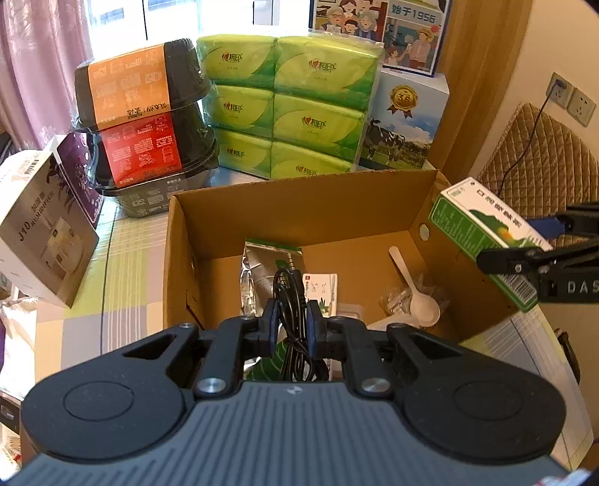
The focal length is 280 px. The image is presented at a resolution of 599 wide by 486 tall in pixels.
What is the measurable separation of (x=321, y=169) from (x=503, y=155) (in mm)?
695

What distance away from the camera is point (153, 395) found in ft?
0.17

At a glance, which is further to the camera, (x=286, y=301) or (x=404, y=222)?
(x=404, y=222)

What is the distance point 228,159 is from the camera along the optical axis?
481mm

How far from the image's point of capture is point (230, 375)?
0.06 metres

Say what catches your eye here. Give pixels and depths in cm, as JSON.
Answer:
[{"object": "carton", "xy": [300, 209], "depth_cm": 33.7}]

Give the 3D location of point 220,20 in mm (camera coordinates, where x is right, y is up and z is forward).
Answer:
(-372, 1108, 1061)

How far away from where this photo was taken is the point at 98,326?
0.971 feet

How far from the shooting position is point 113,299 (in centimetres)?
32.3

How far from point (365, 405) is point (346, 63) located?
1.127 feet

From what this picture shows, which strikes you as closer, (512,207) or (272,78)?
(272,78)

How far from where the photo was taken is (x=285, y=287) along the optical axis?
15.9cm

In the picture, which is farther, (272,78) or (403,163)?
(403,163)

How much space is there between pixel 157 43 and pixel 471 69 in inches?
28.58

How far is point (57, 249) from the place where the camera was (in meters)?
0.27

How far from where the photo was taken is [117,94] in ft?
0.83

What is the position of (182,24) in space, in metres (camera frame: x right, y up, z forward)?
(-0.556, 1.066, 1.005)

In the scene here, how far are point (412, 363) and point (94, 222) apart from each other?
0.49 metres
